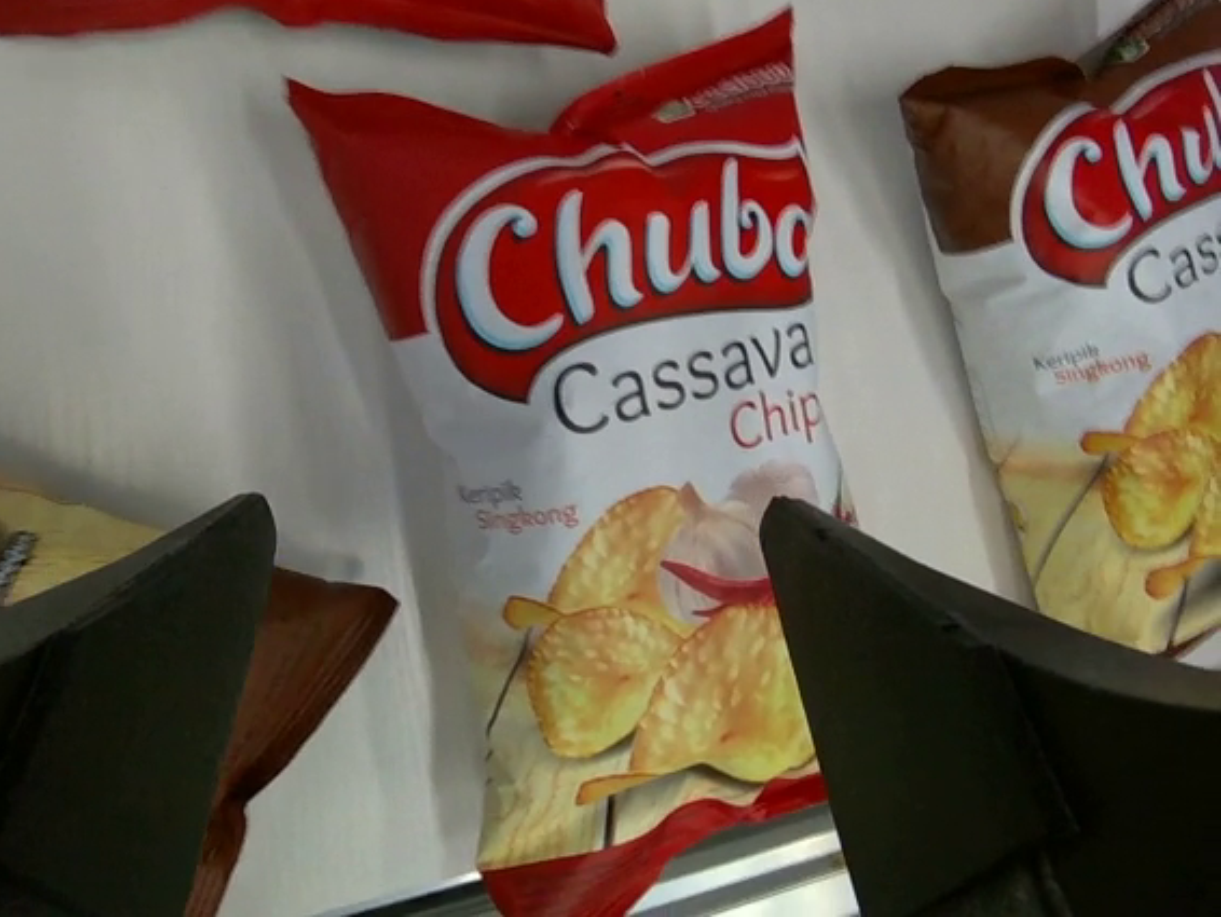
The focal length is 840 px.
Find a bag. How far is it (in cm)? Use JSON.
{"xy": [590, 285], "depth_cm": 21.9}
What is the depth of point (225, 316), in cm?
26.7
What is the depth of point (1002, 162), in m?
0.285
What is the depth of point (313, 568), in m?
0.277
